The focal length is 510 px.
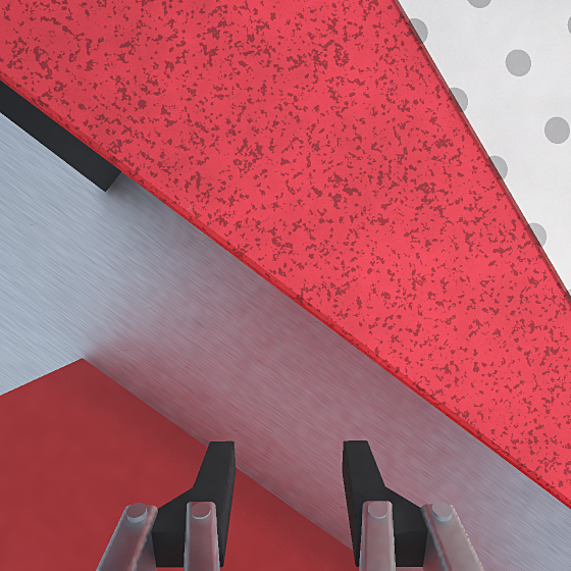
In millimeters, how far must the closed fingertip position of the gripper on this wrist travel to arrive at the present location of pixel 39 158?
1051

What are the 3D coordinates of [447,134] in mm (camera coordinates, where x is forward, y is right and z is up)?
(227, 72, 67)

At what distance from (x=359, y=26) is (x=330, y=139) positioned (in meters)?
0.05

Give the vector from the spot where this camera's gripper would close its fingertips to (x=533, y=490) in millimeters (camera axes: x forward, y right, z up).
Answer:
(977, 547, -404)

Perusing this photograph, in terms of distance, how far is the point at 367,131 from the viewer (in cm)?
22.3

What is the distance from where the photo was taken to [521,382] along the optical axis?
23.0 centimetres

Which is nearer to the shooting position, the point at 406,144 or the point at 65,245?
the point at 406,144

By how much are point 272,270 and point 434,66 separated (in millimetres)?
116

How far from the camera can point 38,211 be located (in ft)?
3.36

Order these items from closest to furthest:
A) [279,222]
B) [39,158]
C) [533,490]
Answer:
[279,222] → [39,158] → [533,490]

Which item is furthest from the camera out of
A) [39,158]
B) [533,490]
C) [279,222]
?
[533,490]

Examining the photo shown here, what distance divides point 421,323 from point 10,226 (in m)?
1.01

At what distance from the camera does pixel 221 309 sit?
1.06 m

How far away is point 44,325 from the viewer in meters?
1.02

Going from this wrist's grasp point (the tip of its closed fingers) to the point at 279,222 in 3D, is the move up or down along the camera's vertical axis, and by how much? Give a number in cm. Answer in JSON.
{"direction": "up", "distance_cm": 7.7}

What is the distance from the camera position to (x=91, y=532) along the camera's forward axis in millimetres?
534

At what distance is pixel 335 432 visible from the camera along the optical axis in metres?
1.08

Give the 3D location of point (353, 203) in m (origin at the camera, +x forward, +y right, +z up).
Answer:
(0.222, 0.030, 0.036)

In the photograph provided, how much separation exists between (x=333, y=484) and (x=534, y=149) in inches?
38.57

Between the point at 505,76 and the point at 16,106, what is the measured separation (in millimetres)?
556

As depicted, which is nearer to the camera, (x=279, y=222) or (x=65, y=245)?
(x=279, y=222)

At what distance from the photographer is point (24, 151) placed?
102.2 cm

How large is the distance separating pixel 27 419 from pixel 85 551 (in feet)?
0.74

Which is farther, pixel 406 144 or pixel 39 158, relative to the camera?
pixel 39 158

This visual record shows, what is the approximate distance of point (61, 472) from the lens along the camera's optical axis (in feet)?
1.97

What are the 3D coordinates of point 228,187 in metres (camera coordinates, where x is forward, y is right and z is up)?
(0.217, -0.024, 0.042)

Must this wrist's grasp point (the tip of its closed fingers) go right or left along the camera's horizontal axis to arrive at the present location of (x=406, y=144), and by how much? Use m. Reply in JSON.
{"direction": "right", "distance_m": 0.052}
